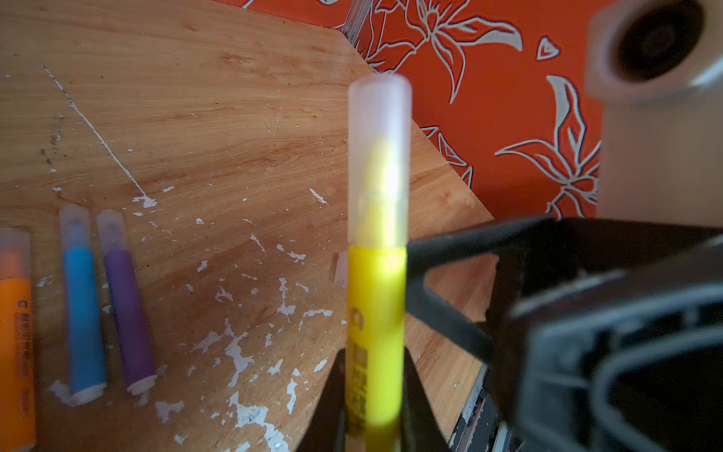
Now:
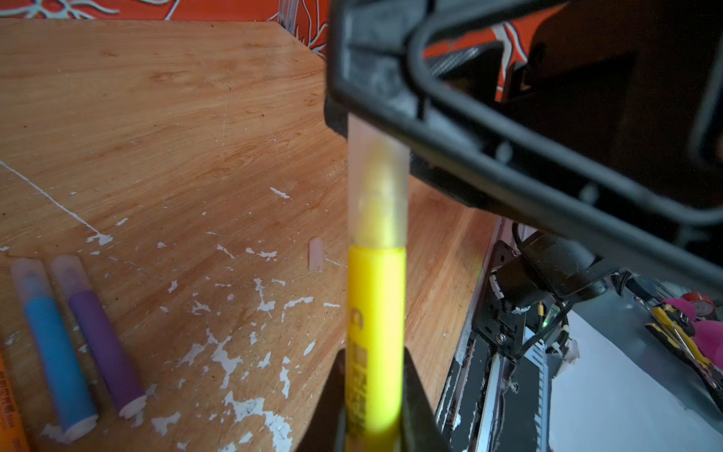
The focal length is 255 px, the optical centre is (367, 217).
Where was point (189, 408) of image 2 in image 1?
[193, 400]
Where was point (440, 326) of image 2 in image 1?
[452, 375]
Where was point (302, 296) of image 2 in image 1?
[322, 307]
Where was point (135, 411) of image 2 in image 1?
[142, 390]
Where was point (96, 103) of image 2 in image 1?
[168, 70]
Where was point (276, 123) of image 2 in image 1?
[326, 127]
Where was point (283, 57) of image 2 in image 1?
[342, 66]
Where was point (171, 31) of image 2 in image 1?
[247, 18]
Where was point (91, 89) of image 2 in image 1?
[166, 55]
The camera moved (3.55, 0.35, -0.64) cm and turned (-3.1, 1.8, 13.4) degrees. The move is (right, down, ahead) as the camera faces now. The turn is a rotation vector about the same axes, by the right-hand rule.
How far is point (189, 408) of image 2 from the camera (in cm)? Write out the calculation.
Match in image 1: (193, 400)
Lens distortion: small, but non-square pixels can throw off triangulation
Depth by eye ≈ 19.3 cm
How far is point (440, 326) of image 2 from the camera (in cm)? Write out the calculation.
Match in image 1: (452, 375)
Lens distortion: small, but non-square pixels can throw off triangulation
Depth by eye ≈ 32.1 cm
